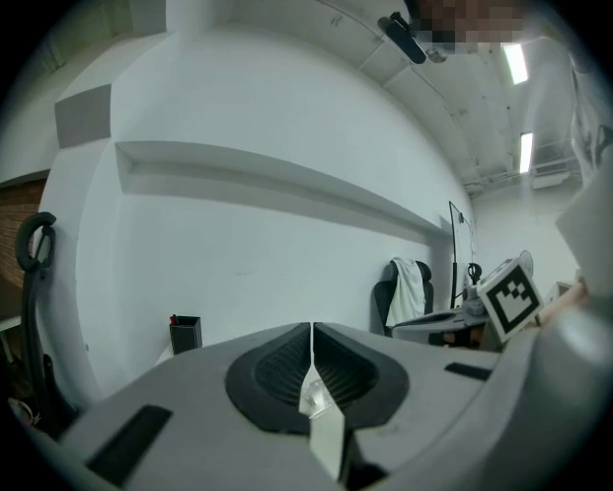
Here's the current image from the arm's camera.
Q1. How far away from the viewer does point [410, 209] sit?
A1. 902mm

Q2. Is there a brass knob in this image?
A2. nope

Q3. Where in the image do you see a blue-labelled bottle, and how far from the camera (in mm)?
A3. I can't find the blue-labelled bottle in this picture.

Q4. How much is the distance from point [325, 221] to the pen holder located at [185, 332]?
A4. 760mm

